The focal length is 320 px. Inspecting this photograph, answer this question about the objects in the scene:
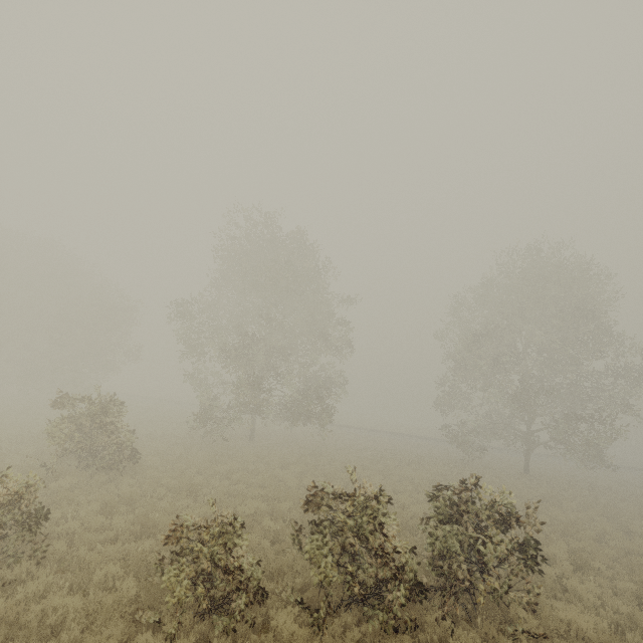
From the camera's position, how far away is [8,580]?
20.9 feet

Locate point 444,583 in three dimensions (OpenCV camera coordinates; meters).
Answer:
(2.93, 6.22, 7.64)

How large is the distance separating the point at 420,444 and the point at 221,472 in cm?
2683

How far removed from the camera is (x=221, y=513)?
21.8ft

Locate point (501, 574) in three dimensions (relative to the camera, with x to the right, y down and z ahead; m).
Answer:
(5.30, 7.43, 9.45)

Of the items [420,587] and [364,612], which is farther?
[420,587]

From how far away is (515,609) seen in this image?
738 cm

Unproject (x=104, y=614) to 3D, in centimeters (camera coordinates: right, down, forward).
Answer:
(-380, 515, 565)

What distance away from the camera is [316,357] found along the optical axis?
25.6 m

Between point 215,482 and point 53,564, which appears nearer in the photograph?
point 53,564

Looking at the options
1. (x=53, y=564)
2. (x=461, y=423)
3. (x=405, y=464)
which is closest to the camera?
(x=53, y=564)

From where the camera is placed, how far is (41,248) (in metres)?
34.7

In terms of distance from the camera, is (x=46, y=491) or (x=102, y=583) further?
(x=46, y=491)

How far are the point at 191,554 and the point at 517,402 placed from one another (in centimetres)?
2397

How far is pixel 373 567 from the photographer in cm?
668

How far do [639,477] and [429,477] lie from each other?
28770 millimetres

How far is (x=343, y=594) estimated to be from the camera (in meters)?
7.36

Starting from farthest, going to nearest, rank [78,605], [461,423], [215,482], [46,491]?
[461,423] > [215,482] > [46,491] > [78,605]

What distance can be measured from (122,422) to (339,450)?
16318 millimetres

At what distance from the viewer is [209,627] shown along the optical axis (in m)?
6.04
